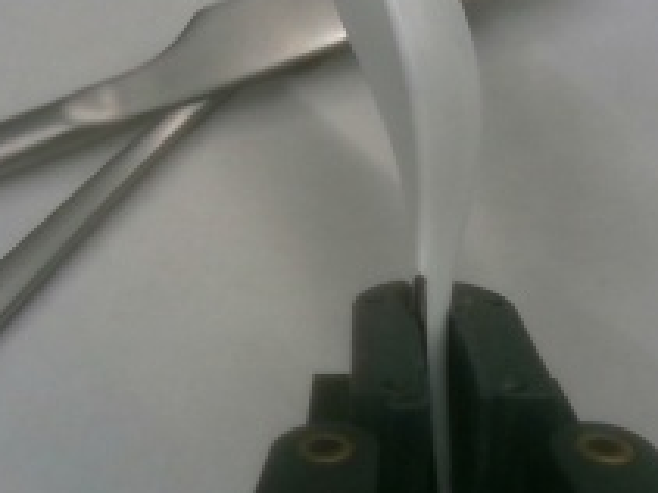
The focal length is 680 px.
- Please report the distance between the lens and the knife blade located at x=222, y=45.
- Somewhere near 6.1 inches.
- In this photo, does the spot at pixel x=382, y=223 lie less than 10 inches from the point the shot was taken from? (yes/no)
- yes
- I wonder if the spot at pixel x=141, y=70 is further away from the camera than the white plastic spoon located at x=425, y=88. (yes/no)
- yes
- Find the depth of the spot at pixel x=148, y=263.
- The spot at pixel x=148, y=263 sits about 5.8 inches away.
- Is the camera closer to the spot at pixel x=497, y=322 than to the spot at pixel x=294, y=251? (yes/no)
- yes
- When you look at this photo, can you tell me which of the two, the spot at pixel x=129, y=326 or the spot at pixel x=388, y=410, is positioned farther away from the camera that took it?
- Probably the spot at pixel x=129, y=326.
